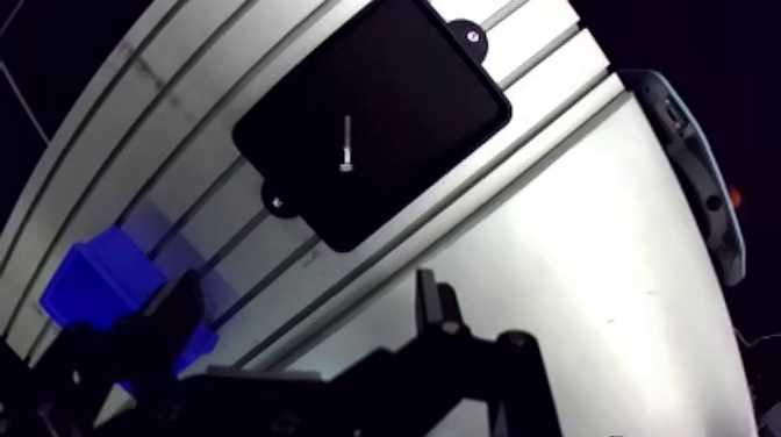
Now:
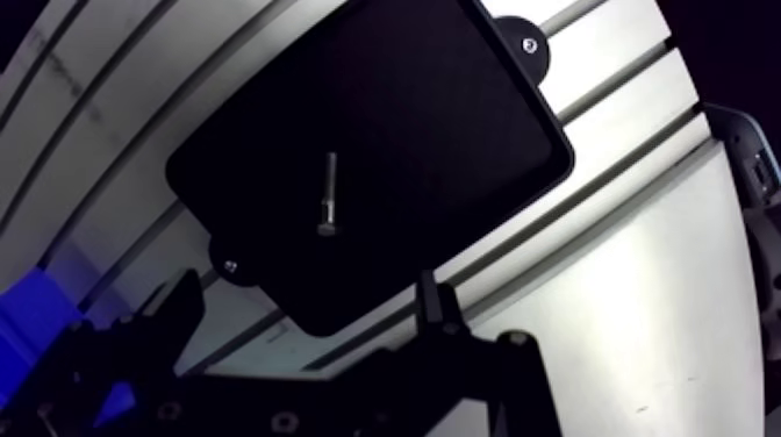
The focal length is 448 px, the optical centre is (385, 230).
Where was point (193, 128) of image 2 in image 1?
[250, 106]
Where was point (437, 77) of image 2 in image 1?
[414, 62]
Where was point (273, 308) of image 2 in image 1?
[309, 236]
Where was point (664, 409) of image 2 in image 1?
[631, 323]
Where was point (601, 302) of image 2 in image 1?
[553, 219]
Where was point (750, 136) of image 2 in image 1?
[657, 86]
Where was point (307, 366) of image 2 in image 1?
[333, 286]
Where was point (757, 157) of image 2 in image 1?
[667, 101]
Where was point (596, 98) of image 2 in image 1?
[528, 68]
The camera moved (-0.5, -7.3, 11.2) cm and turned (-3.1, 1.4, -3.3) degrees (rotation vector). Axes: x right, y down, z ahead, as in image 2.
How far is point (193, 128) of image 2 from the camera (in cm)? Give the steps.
In image 1: (250, 106)
Lens distortion: too large to triangulate
Depth by eye: about 24.5 cm
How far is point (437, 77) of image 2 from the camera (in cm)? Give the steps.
In image 1: (414, 62)
Lens distortion: too large to triangulate
Depth by eye: about 23.2 cm
